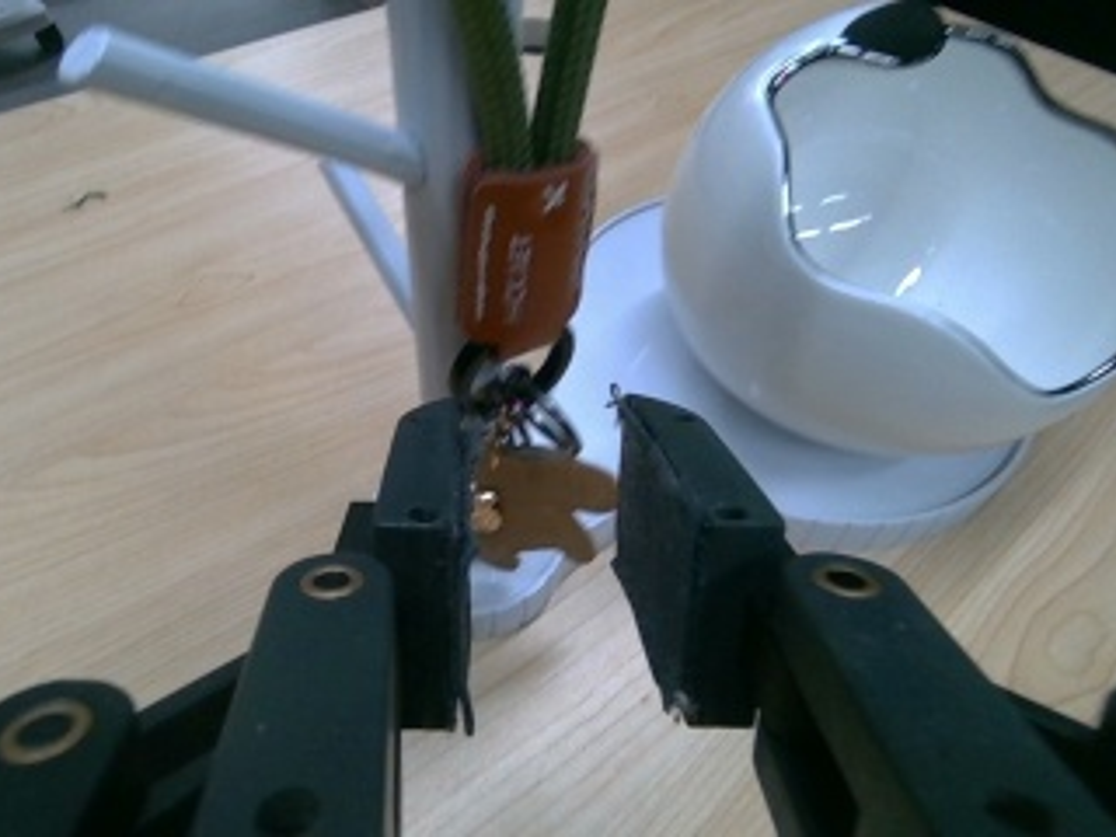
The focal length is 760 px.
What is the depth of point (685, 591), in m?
0.080
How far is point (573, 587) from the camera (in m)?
0.221
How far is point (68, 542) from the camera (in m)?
0.226
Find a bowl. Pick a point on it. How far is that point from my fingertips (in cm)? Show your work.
Where the fingertips would meet: pixel (536, 462), depth ≈ 11.2 cm
Bowl: pixel (911, 214), depth ≈ 26.0 cm
Forward = object depth - fingertip depth = 26.0 - 11.2 = 14.8 cm
Right of the fingertips ≈ 14.5 cm
Down from the fingertips ≈ -7.7 cm
Total distance = sqrt(forward^2 + right^2 + down^2) = sqrt(14.8^2 + 14.5^2 + (-7.7)^2) = 22.1 cm
